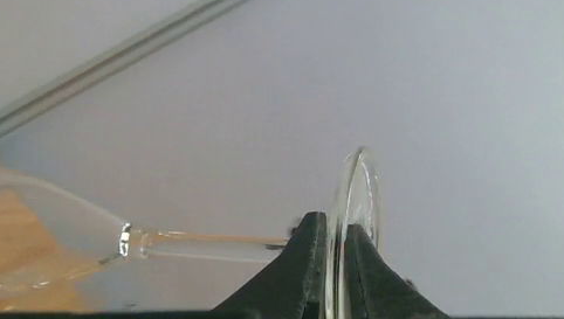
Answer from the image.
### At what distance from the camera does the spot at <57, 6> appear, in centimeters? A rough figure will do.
The camera is 57cm from the spot at <57, 6>.

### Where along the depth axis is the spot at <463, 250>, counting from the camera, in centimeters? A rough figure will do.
Depth: 83cm.

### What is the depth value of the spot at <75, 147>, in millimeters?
Approximately 837mm.

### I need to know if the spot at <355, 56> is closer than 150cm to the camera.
yes

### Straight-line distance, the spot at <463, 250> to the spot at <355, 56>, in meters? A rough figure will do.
~0.38m

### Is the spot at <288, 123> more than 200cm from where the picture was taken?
no

